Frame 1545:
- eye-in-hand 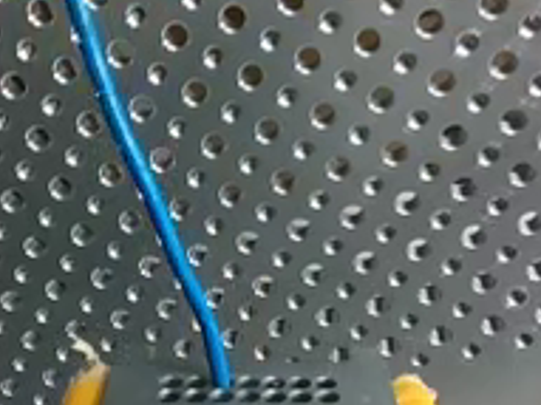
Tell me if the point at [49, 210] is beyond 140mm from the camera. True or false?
true

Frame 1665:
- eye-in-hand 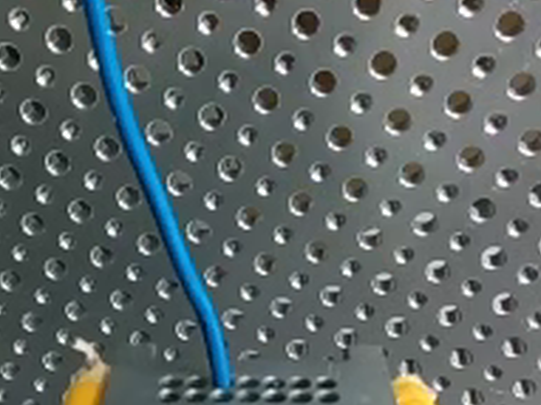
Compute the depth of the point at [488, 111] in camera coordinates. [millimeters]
288mm

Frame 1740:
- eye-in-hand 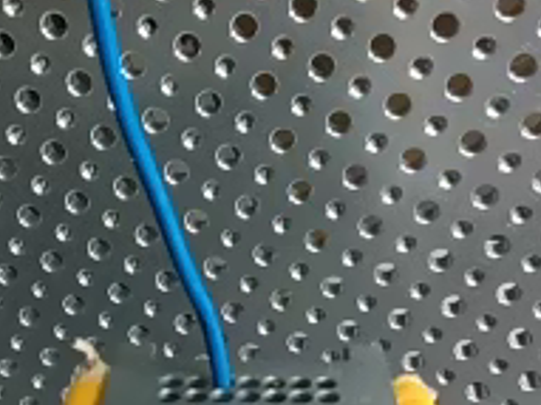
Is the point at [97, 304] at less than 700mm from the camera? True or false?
true

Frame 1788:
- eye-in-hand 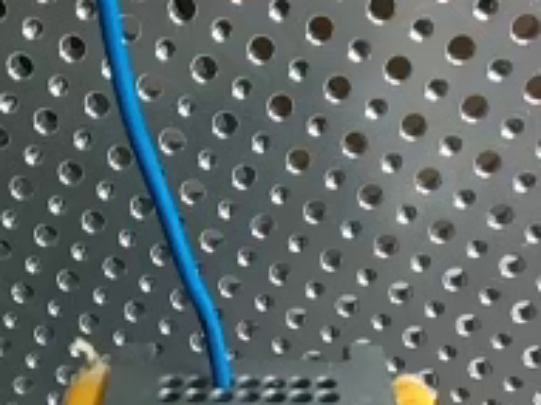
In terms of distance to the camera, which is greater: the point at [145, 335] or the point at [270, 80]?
the point at [145, 335]

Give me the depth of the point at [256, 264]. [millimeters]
314mm

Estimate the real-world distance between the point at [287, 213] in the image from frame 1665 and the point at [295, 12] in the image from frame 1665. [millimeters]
71mm

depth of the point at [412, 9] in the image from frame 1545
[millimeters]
280mm

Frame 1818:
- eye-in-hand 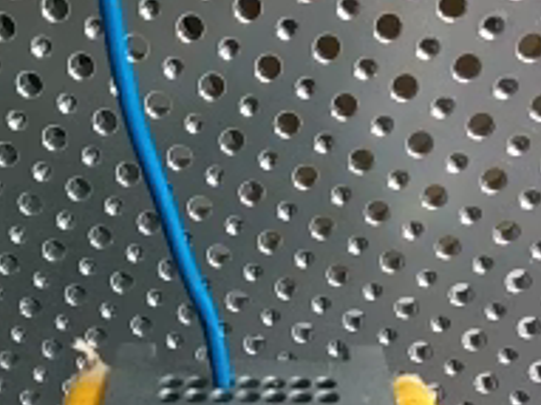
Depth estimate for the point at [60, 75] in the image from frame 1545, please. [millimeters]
297mm

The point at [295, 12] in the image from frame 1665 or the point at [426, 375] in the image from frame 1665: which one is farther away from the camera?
the point at [426, 375] in the image from frame 1665

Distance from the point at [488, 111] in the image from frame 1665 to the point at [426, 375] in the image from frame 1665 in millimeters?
108mm

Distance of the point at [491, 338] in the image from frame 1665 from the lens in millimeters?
325mm

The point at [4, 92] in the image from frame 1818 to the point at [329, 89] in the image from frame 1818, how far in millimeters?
112mm

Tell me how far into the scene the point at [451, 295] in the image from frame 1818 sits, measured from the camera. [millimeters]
314mm

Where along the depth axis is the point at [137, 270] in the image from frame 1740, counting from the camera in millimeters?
322mm

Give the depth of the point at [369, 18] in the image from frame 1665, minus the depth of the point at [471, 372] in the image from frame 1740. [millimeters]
-48mm

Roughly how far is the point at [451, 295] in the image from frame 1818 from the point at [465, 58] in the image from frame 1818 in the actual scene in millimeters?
87mm

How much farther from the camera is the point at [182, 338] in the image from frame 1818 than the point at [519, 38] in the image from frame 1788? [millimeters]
54mm

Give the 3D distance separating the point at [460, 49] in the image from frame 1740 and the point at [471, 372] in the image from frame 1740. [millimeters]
124mm

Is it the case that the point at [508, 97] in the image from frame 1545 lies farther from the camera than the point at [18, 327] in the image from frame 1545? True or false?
false

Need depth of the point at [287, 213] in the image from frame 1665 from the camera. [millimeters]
309mm

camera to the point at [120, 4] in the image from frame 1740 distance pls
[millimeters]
281mm

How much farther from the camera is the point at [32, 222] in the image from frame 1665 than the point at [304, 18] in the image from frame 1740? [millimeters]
42mm

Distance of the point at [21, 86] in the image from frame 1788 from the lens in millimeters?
295mm

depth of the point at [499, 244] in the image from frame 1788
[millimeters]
304mm

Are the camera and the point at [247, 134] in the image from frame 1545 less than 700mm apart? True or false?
true

